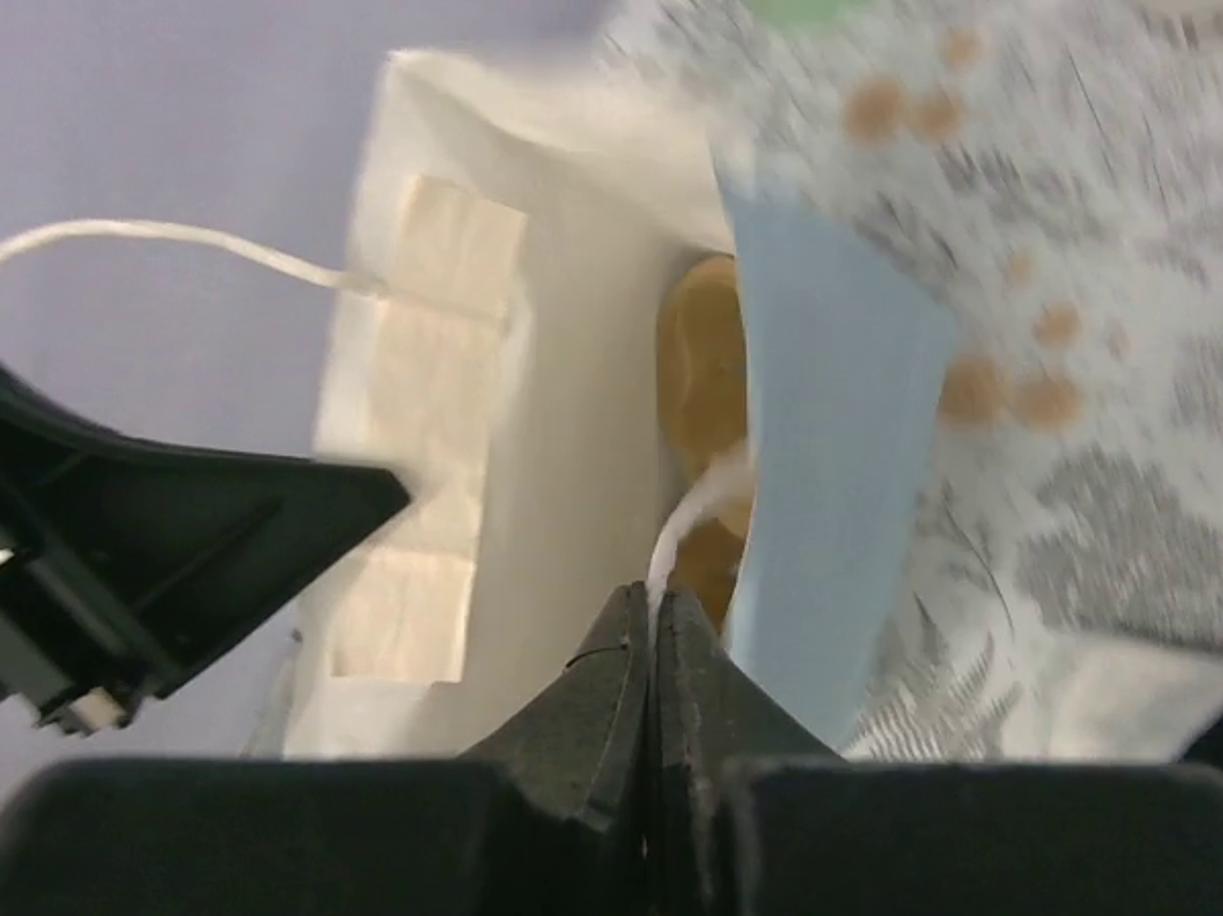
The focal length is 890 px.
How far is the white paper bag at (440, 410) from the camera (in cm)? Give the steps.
Real span ≈ 11.0 cm
Endpoints: (321, 389), (663, 451)
Span in the image = √((663 - 321)² + (451 - 389)²) = 348 px
Depth = focal length · real span / span in the image = 890 · 11.0 / 348 = 28.1 cm
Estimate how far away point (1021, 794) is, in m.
0.033
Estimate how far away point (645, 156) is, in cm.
26.2
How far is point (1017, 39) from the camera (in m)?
0.474
